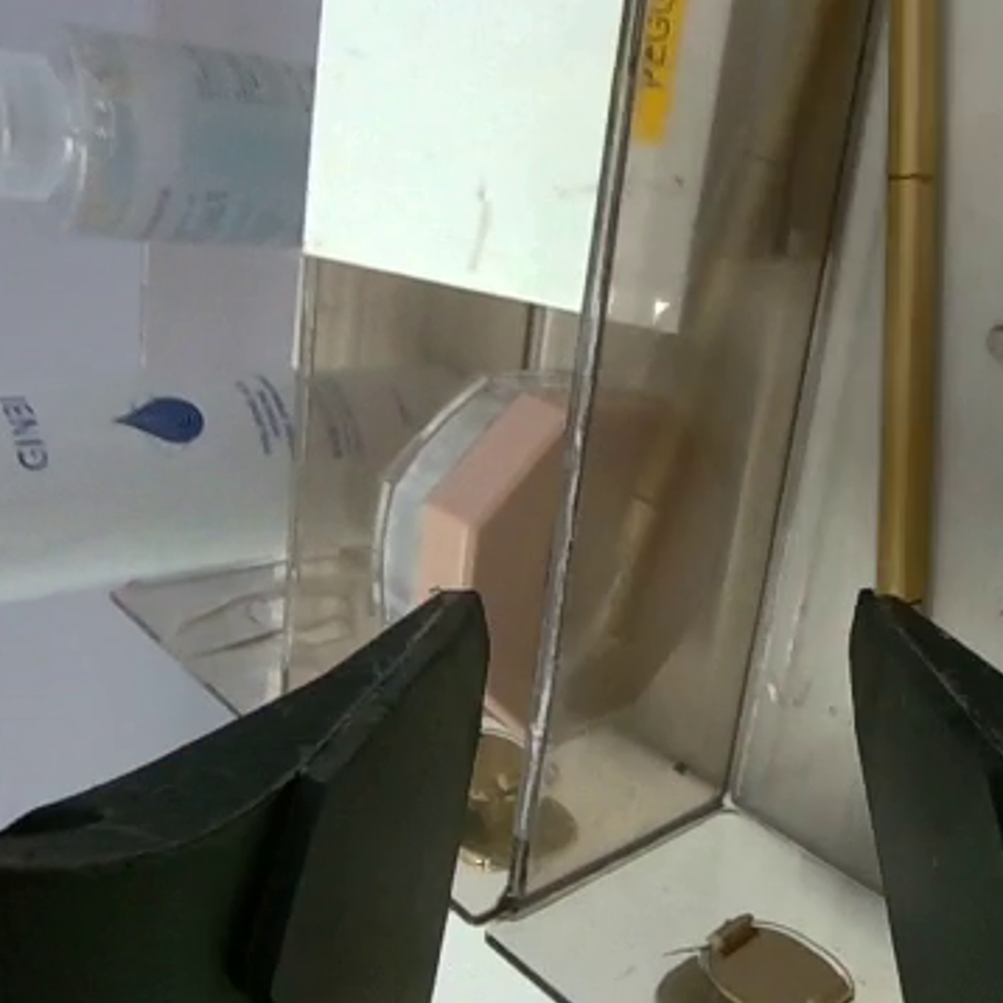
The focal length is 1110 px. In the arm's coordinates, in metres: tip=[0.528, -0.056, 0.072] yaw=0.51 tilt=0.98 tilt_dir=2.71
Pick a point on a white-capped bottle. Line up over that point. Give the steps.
White-capped bottle: pixel (149, 141)
Spot straight below the gripper: (915, 548)
Gap right in the image ~ -0.115 m
Gap up in the image ~ 0.076 m
Image right, in the arm's axes = (cos(yaw), sin(yaw)) = (cos(0.51), sin(0.51)) = (0.873, 0.488)
Image up, in the arm's axes = (-sin(yaw), cos(yaw)) = (-0.488, 0.873)
Move = gap right * image right + gap up * image up = -0.115 * (0.873, 0.488) + 0.076 * (-0.488, 0.873) = (-0.137, 0.010) m
Target = tip + move = (0.528, -0.056) + (-0.137, 0.010) = (0.391, -0.046) m
Length of the move = sqrt((-0.137)**2 + 0.010**2) = 0.137 m
Already lined up (within 0.02 m)? 0.137 >= 0.02, so no
